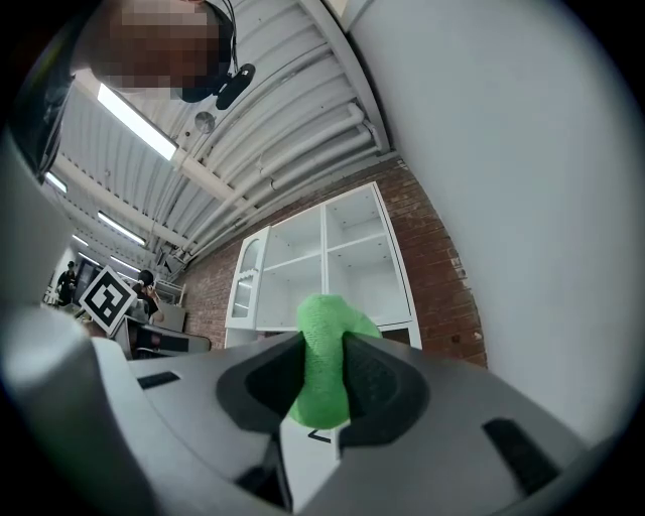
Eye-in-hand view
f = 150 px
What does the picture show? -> A gripper holds a soft green cloth-like item in front of a white cabinet with open shelves, in a room with a brick wall, exposed ceiling pipes and people around.
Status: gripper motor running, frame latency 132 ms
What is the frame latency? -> 132 ms
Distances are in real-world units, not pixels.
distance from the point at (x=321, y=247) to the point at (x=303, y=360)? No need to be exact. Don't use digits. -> sixty-one centimetres
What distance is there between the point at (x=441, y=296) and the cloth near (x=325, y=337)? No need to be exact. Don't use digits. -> seventy-seven centimetres
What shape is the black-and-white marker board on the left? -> It is a square, seen tilted like a diamond.
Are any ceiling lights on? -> Yes, several are on.
